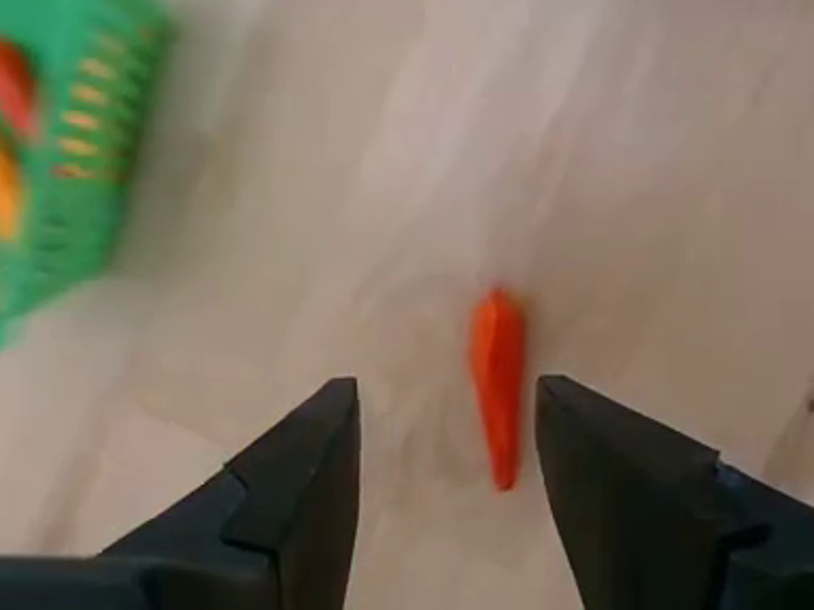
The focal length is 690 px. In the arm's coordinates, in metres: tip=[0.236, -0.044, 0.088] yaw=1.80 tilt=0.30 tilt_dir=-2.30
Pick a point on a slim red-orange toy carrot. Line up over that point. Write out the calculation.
Slim red-orange toy carrot: pixel (498, 317)
Where the gripper would land: (470, 331)
Offset right in the image ≈ 0.008 m
Offset up in the image ≈ 0.004 m
Image right, in the arm's axes = (cos(yaw), sin(yaw)) = (cos(1.80), sin(1.80)) = (-0.227, 0.974)
Image up, in the arm's axes = (-sin(yaw), cos(yaw)) = (-0.974, -0.227)
Move = offset right * image right + offset up * image up = 0.008 * (-0.227, 0.974) + 0.004 * (-0.974, -0.227) = (-0.006, 0.007) m
New position = tip + move = (0.236, -0.044) + (-0.006, 0.007) = (0.230, -0.037) m
Length of the move = sqrt((-0.006)^2 + 0.007^2) = 0.009 m
Lined up before the move (within 0.02 m)? 0.009 < 0.02, so yes
